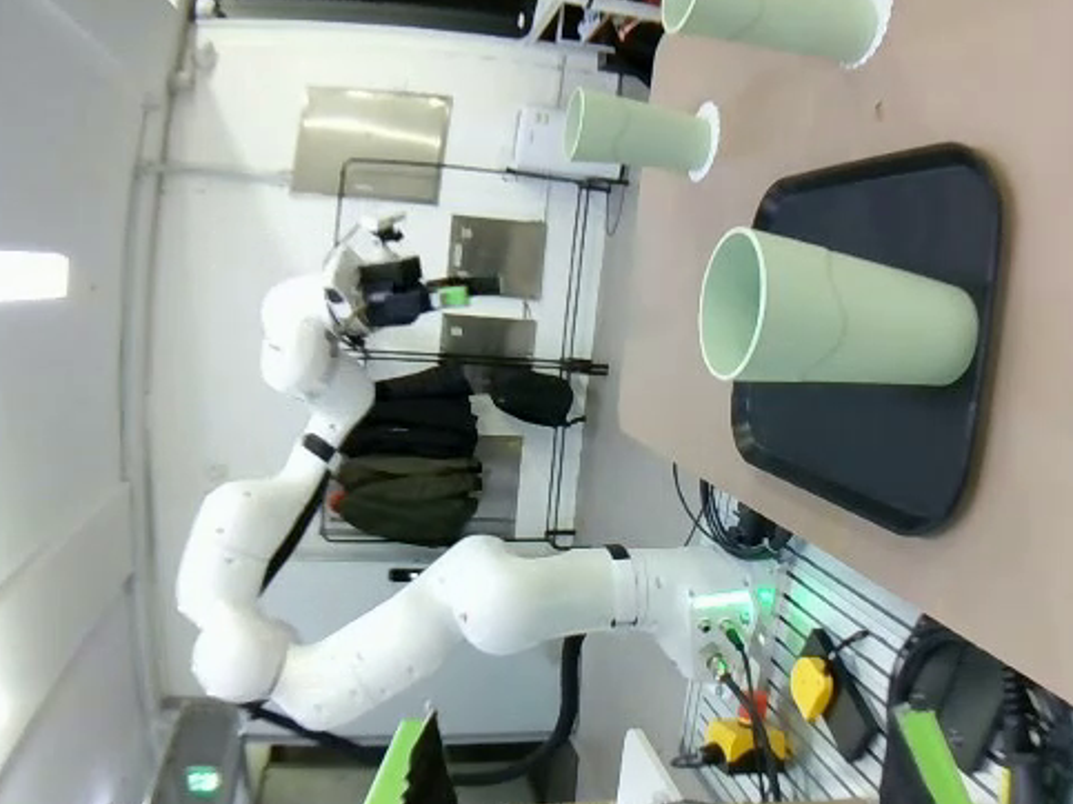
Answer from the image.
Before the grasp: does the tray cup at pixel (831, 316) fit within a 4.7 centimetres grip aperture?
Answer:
Nope
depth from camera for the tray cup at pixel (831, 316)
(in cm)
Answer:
42.4
